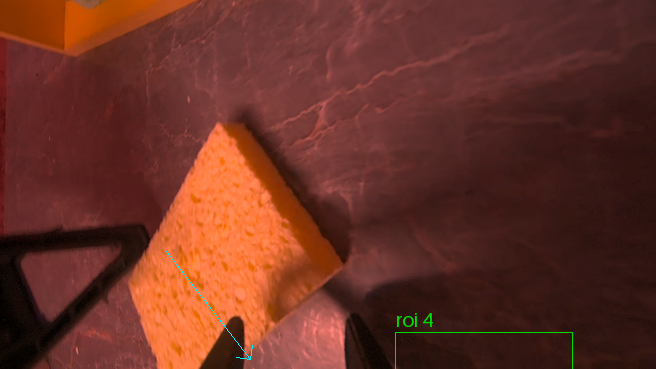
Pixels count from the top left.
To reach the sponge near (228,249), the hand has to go left.
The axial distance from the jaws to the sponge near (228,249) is 3 cm.
